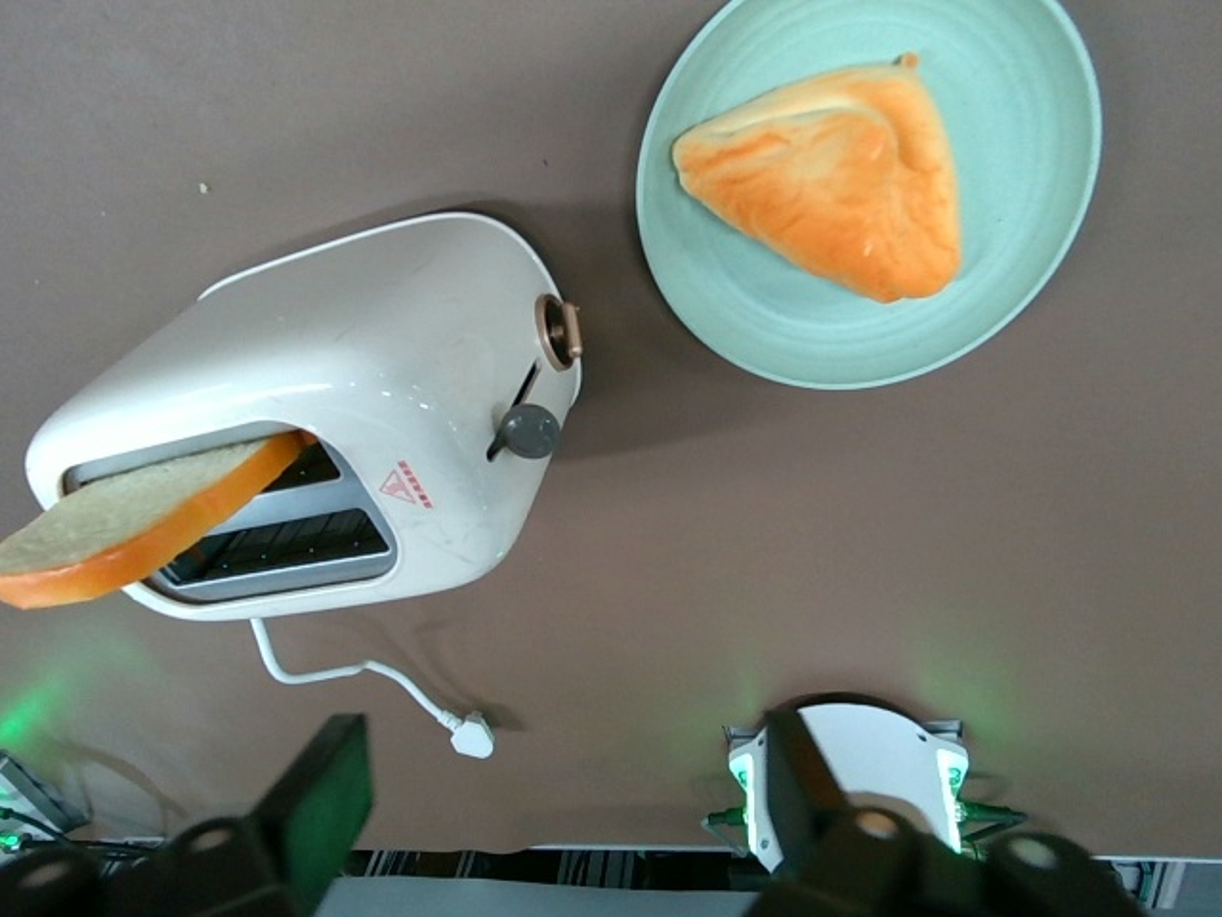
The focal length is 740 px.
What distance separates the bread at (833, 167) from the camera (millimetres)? 305mm
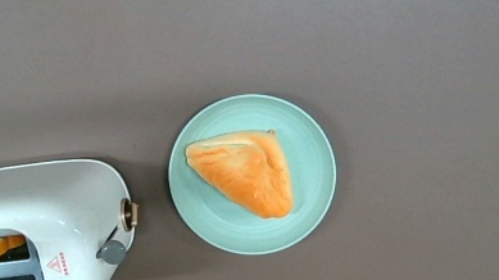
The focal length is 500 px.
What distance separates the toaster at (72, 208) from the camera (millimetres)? 478mm
